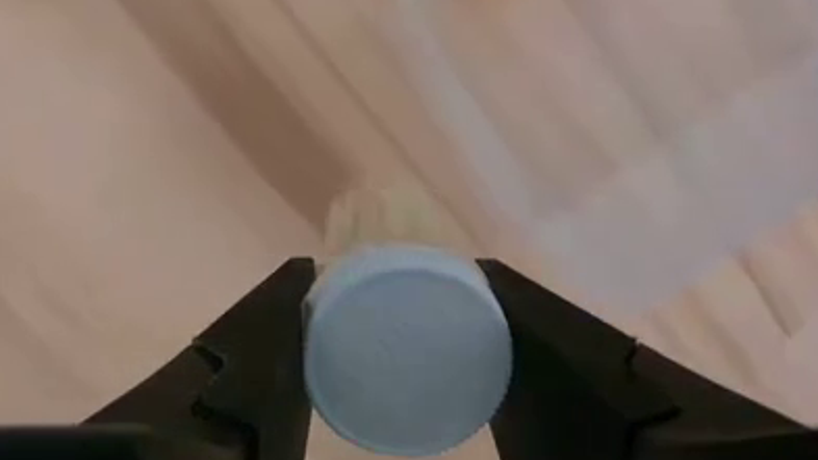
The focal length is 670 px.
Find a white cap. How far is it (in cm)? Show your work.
Pixel: (409, 340)
Edges: (407, 246), (407, 454)
Span in the image = 454 - 246 = 208 px
Actual span ~ 2.7 cm
Distance from the camera = focal length * actual span / span in the image = 670 * 2.7 / 208 = 8.7 cm
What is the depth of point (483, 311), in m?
0.08
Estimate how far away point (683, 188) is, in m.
0.30
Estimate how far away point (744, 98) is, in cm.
30.1
